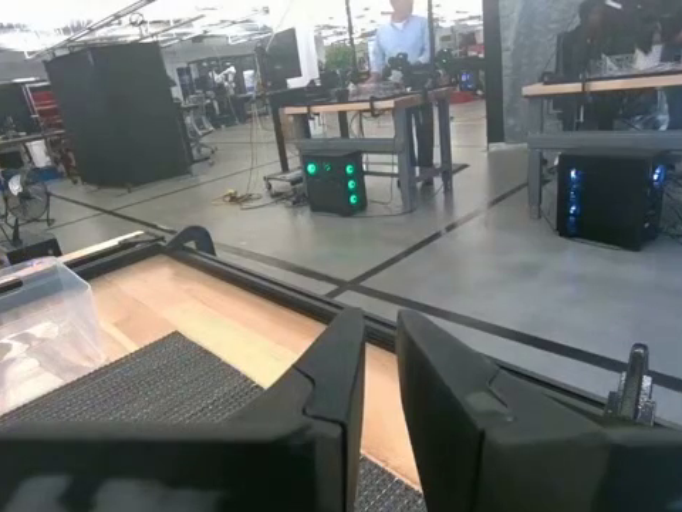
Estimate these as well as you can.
From the camera's perspective on the wrist, up or down to point at the white bin @ (6, 354)? Tell me briefly. Should be down.
Should the end effector go left or right so it's aligned with the white bin @ (6, 354)? Answer in a sentence. I'd say left.
How far back from the lens is the white bin @ (6, 354)? In centimeters, please. No need to be exact. Answer in a sentence. Its depth is about 41 centimetres.
